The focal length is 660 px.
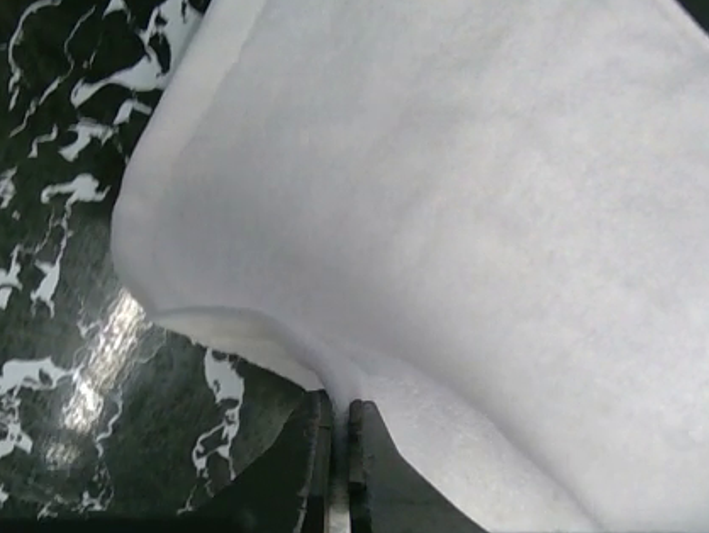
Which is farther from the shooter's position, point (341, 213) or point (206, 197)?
point (341, 213)

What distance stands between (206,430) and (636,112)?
0.891 ft

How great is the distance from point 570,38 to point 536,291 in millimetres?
126

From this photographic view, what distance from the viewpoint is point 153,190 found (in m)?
0.26

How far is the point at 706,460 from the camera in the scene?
0.47 metres

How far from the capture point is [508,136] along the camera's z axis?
12.74 inches

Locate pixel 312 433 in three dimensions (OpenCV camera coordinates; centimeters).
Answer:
(-0.8, 3.1, 11.9)

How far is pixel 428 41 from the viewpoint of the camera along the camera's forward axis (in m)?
0.29

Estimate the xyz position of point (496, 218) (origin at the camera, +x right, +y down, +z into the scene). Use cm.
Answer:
(7.1, -2.3, 33.4)

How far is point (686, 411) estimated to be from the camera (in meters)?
0.45

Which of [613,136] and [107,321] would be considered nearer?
[107,321]

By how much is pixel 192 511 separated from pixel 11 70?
0.21 m

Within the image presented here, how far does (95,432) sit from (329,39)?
0.19m

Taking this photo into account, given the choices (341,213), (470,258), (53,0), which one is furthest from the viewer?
(470,258)

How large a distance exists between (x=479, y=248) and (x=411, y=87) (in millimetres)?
88

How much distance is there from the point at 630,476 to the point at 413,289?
240 millimetres

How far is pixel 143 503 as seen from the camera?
29.9cm

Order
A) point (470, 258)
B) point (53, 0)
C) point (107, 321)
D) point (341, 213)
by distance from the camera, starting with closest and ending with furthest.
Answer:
point (53, 0) < point (107, 321) < point (341, 213) < point (470, 258)

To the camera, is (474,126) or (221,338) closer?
(221,338)

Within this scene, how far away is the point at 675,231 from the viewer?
15.34 inches

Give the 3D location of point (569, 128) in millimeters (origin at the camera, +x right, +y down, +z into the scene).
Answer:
(107, -68, 337)

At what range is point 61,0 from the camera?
0.23 metres

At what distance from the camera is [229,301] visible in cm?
26.7
